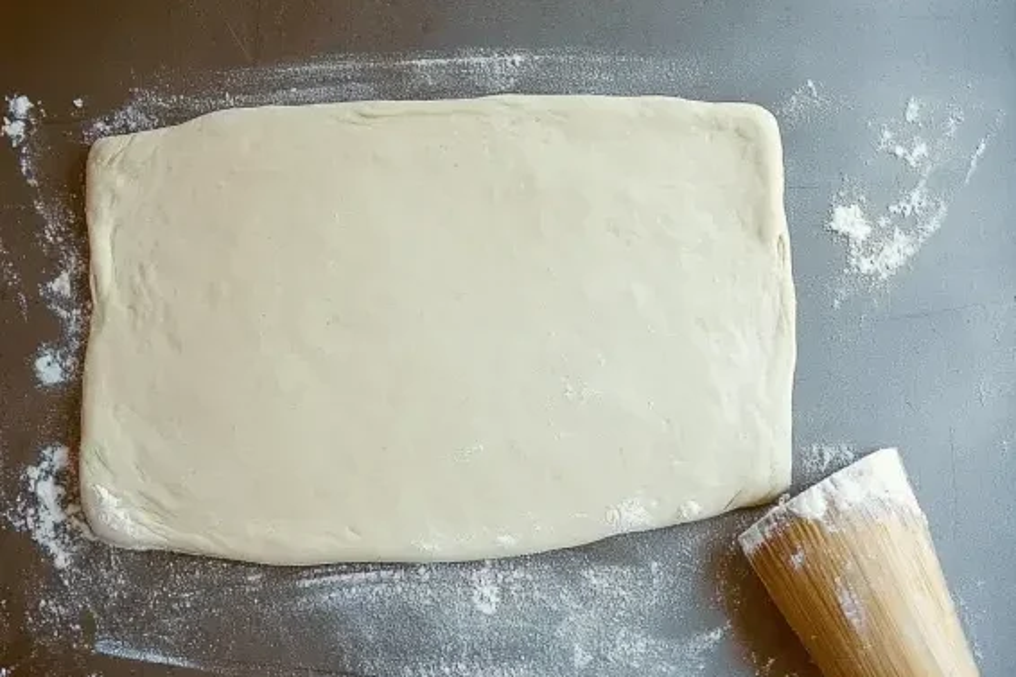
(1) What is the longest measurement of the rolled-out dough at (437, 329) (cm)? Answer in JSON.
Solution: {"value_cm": 35.9}
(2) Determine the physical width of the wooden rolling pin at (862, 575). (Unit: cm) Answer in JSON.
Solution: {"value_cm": 8.2}
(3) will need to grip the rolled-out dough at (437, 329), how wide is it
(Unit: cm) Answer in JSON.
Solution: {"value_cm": 23.0}
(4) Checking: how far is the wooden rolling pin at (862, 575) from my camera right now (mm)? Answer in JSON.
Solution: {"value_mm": 738}
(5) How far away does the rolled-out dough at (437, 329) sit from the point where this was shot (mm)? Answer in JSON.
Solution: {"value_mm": 762}
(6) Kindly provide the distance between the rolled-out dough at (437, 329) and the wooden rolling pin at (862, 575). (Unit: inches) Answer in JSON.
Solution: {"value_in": 9.5}
